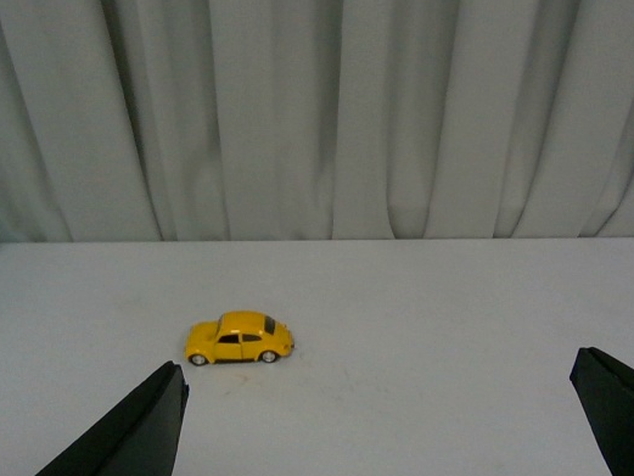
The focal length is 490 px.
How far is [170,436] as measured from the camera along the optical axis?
91mm

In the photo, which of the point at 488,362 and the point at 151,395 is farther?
the point at 488,362

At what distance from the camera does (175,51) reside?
53.8 centimetres

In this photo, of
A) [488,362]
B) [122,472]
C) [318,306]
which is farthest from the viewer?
[318,306]

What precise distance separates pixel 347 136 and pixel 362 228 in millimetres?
128

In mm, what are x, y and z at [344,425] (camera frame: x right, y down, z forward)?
(23, 153, 389)

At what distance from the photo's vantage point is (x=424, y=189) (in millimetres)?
633

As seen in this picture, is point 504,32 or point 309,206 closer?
point 504,32

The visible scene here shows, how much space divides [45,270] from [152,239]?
13.8cm

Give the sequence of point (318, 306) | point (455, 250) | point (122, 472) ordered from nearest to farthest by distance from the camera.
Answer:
1. point (122, 472)
2. point (318, 306)
3. point (455, 250)

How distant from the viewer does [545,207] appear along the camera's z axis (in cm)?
63.1

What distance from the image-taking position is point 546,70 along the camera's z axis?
556 mm

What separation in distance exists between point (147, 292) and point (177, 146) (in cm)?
17.9

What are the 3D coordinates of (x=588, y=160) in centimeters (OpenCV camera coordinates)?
(33.3, -9.6, 59.3)

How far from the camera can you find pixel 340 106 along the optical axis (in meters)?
0.56

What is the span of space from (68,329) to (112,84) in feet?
0.89

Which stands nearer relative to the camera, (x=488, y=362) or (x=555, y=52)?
(x=488, y=362)

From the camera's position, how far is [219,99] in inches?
21.72

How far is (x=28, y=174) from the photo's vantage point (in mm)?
611

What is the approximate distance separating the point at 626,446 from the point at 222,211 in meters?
0.59

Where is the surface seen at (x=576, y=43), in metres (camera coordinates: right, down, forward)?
(0.278, -0.209, 0.522)

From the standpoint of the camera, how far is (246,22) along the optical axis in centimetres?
51.0

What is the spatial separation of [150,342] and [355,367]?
0.21 m
